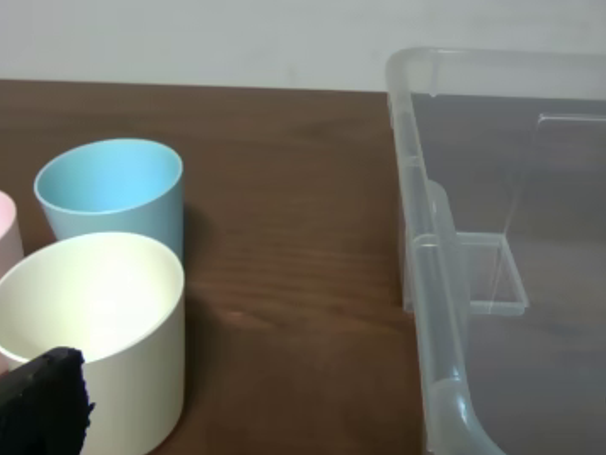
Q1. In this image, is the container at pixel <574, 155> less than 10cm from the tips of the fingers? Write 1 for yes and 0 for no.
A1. 0

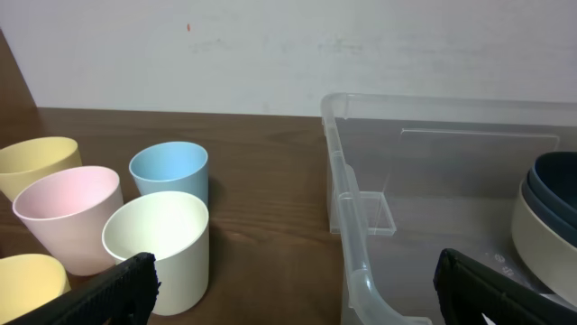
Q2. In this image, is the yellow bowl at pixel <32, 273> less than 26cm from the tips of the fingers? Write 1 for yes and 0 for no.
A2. 1

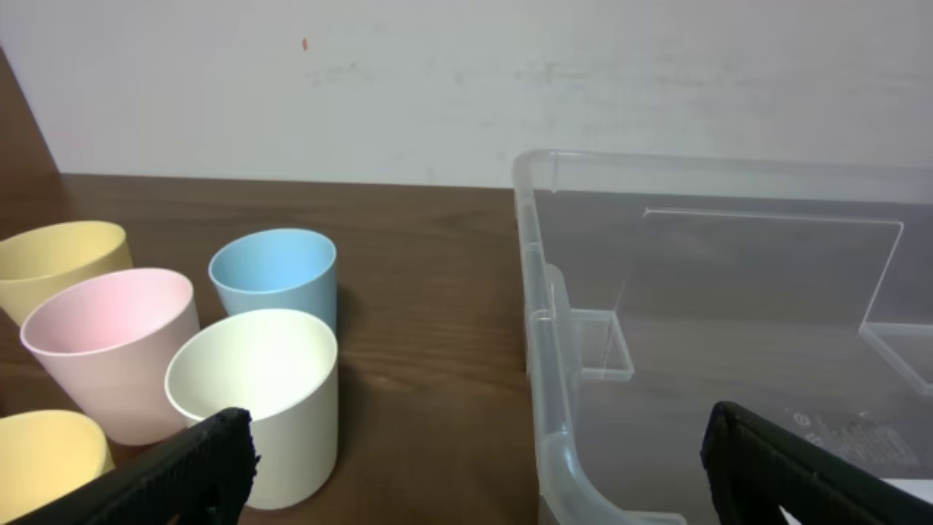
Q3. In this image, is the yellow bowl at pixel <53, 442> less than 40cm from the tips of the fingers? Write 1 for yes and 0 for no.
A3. 1

